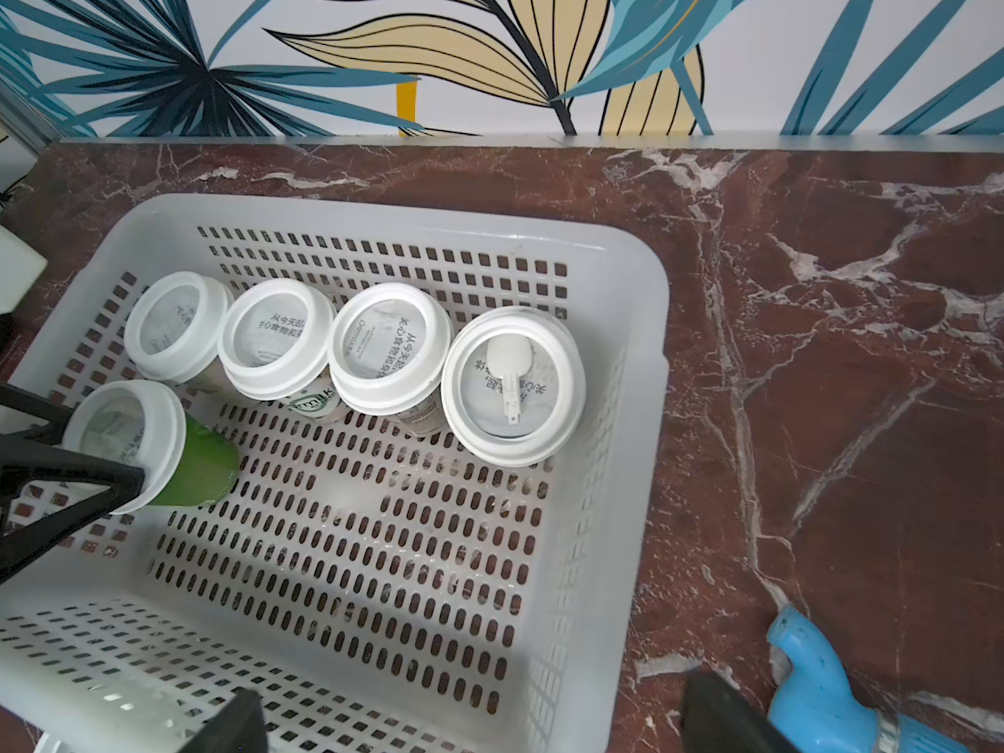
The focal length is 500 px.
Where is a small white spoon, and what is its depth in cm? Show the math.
Location: (508, 350)
Endpoints: (509, 333), (509, 423)
Apparent span = 423 - 333 = 90 px
True span ~ 4.3 cm
Depth = focal length * true span / apparent span = 500 * 4.3 / 90 = 23.9 cm
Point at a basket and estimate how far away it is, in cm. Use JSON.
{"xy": [400, 586], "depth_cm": 29.6}
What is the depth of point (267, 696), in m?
0.251
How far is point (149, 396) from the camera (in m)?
0.289
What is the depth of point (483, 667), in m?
0.275
